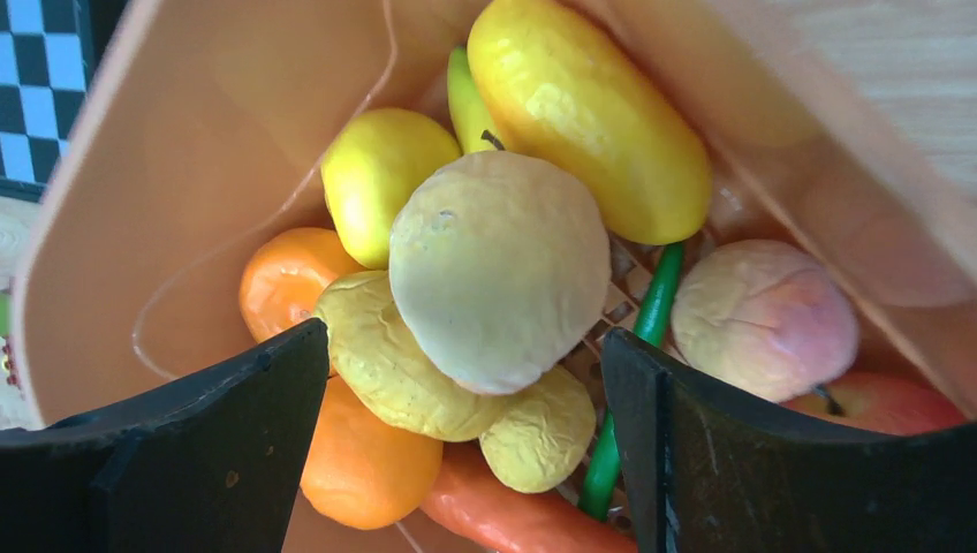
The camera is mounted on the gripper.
If the picture were rotated 90 degrees to the right, would the pale yellow fruit @ (534, 444) sit above or below the red apple? Answer: above
In a copy of this image mirrored left-to-right, is the red apple to the right or left of the pale yellow fruit @ (534, 444)? Answer: left
